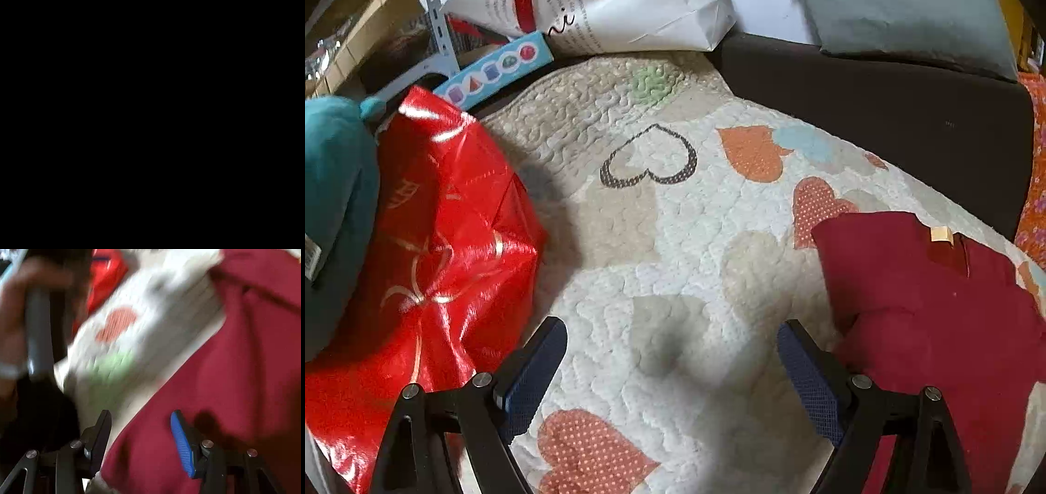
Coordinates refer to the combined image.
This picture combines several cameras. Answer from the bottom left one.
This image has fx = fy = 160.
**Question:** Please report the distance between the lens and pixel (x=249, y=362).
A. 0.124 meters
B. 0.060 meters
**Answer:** A

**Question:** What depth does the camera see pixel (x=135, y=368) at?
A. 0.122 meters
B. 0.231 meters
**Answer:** B

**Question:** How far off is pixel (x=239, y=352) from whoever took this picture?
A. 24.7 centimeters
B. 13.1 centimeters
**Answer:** B

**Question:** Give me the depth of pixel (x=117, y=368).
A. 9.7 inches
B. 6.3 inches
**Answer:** A

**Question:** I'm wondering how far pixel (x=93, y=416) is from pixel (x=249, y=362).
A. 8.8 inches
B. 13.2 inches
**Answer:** A

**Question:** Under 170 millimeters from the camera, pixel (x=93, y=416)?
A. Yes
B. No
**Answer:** B

